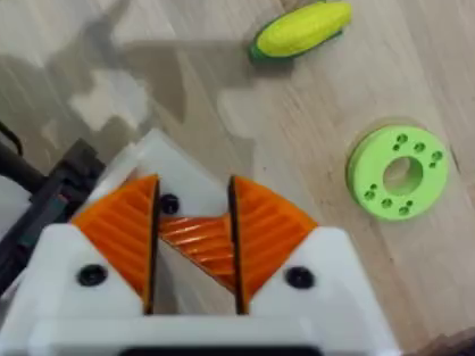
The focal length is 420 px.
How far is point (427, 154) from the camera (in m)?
0.372
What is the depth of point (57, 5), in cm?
34.5
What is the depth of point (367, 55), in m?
0.368
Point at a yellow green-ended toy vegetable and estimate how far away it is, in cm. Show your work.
Location: (301, 29)
Edge pixels: (250, 56), (350, 3)
Size in the image = √((350 - 250)² + (56 - 3)²) = 113 px
True size ≈ 9.1 cm
Distance = focal length · true size / size in the image = 420 · 9.1 / 113 = 33.8 cm
